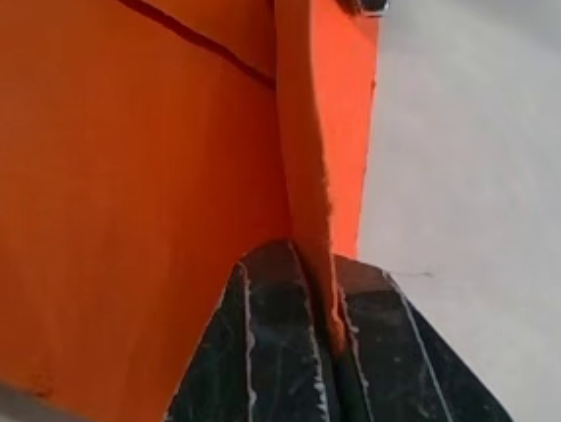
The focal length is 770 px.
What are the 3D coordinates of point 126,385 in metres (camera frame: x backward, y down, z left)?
(-0.104, 0.023, 0.021)

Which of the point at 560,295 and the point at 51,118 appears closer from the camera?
the point at 51,118

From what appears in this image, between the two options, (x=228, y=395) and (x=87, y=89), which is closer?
(x=228, y=395)

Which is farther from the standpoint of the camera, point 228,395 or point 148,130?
point 148,130

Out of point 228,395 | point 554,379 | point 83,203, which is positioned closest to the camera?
point 228,395

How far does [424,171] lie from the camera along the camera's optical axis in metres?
0.155

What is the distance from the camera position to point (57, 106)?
11.7cm

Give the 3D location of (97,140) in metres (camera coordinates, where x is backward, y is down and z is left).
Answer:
(-0.118, -0.011, 0.028)

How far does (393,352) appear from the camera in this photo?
72 millimetres

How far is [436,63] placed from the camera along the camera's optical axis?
17.7 centimetres

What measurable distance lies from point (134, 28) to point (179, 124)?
0.020 metres

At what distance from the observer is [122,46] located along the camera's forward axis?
0.129 meters

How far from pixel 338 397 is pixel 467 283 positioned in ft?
0.273

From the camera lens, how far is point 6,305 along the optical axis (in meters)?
0.100

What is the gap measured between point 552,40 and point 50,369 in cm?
17.6

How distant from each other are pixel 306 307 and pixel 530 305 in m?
0.087

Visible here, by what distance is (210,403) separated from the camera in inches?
2.66

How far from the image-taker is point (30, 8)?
0.124 meters

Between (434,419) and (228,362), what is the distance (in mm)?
19

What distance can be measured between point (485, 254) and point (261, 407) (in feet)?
0.323

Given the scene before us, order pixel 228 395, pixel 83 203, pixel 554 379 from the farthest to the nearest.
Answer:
pixel 554 379
pixel 83 203
pixel 228 395

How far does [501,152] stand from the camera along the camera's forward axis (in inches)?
6.89

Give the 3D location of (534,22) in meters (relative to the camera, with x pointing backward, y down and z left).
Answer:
(-0.219, -0.054, -0.072)
